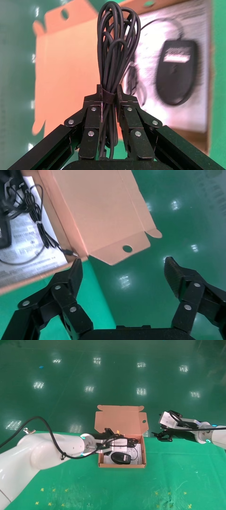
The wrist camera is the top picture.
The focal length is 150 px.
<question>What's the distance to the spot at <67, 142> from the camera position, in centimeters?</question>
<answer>9.5 cm</answer>
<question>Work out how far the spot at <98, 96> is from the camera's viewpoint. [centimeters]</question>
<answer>14.1 cm</answer>
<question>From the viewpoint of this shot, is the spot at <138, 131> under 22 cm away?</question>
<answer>Yes</answer>
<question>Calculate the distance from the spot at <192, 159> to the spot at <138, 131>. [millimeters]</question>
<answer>29 mm</answer>
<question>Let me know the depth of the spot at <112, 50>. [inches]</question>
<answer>5.4 in</answer>
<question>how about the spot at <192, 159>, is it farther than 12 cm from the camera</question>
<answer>No</answer>
